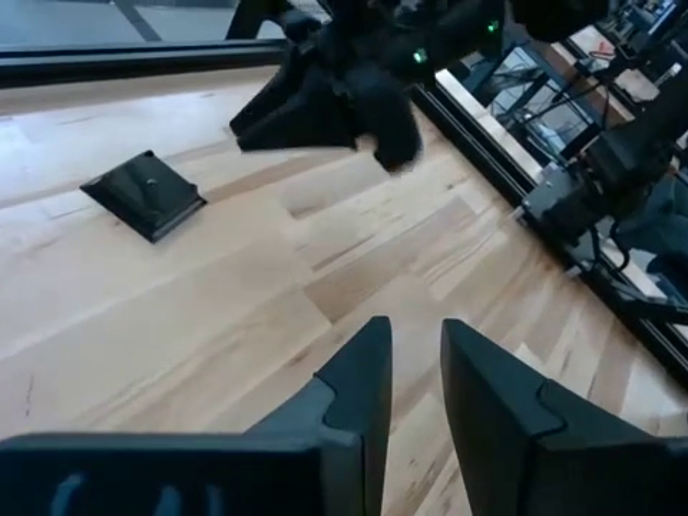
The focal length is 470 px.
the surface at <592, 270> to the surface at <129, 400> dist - 55.9 centimeters.
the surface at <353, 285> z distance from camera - 39.6 centimeters.
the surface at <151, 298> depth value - 30.6 centimeters.
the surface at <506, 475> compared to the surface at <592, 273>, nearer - The surface at <506, 475>.
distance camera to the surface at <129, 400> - 26.6 centimeters.
